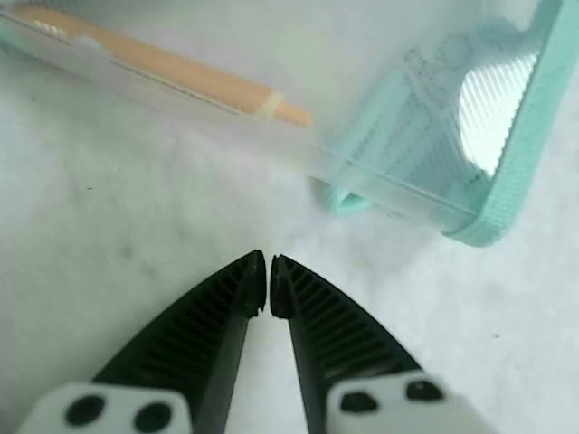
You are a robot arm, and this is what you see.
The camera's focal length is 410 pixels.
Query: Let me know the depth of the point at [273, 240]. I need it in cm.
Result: 18.5 centimetres
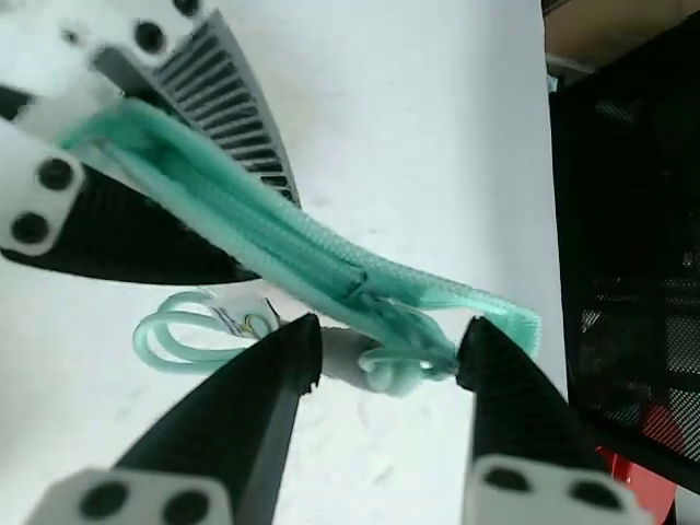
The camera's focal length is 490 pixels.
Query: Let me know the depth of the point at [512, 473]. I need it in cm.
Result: 7.8 centimetres
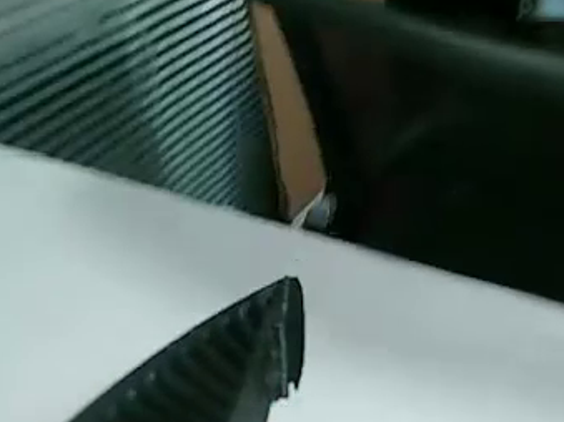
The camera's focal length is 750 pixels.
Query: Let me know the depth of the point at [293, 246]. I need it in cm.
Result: 60.8 centimetres
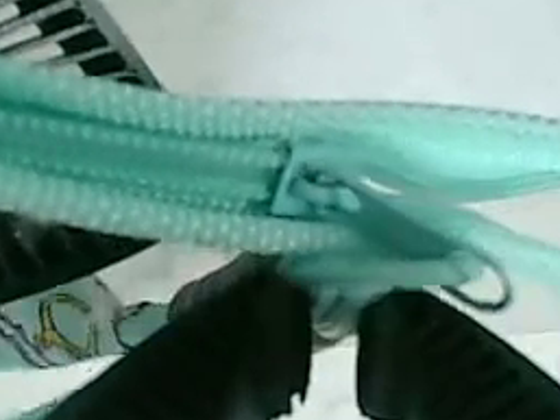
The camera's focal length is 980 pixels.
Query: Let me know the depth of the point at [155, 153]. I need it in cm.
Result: 12.8 centimetres
